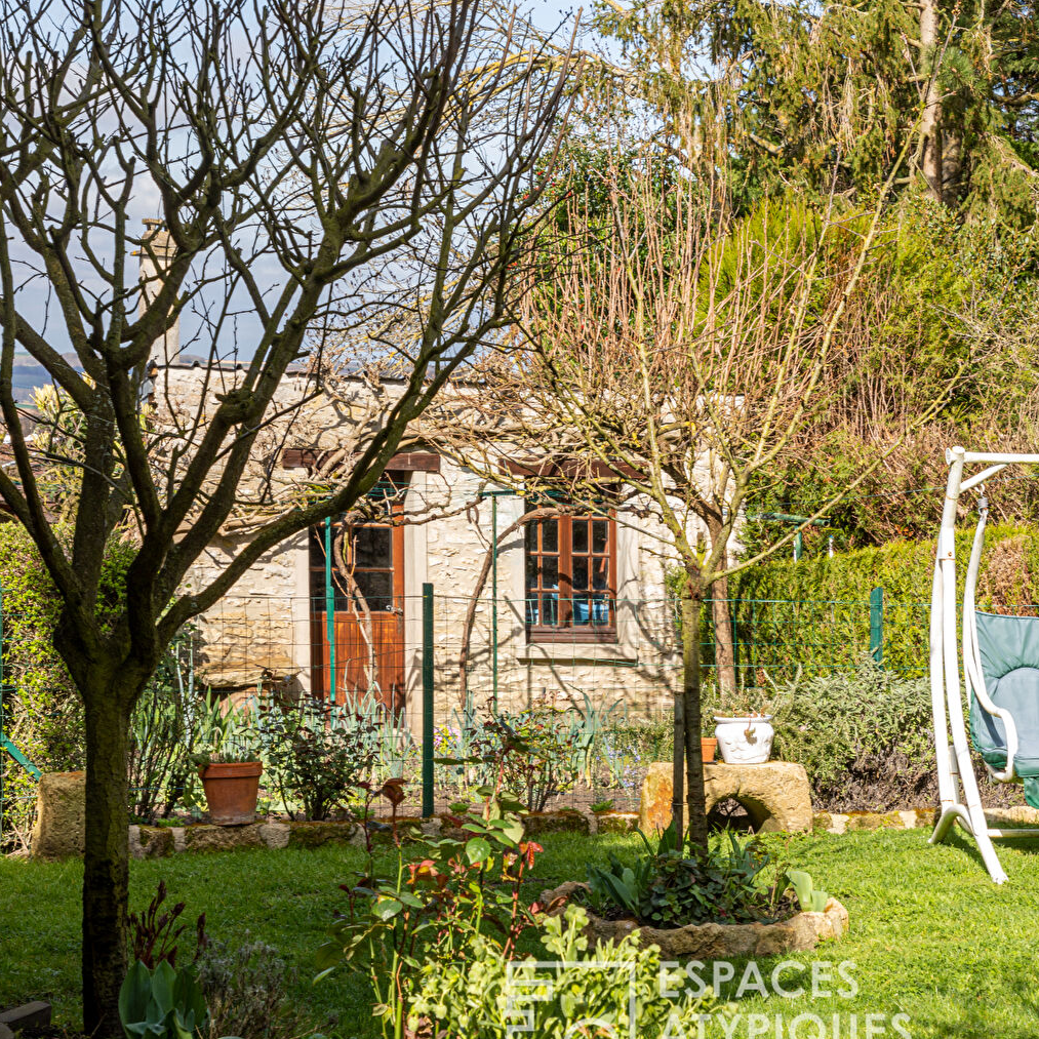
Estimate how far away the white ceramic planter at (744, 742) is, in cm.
703.9
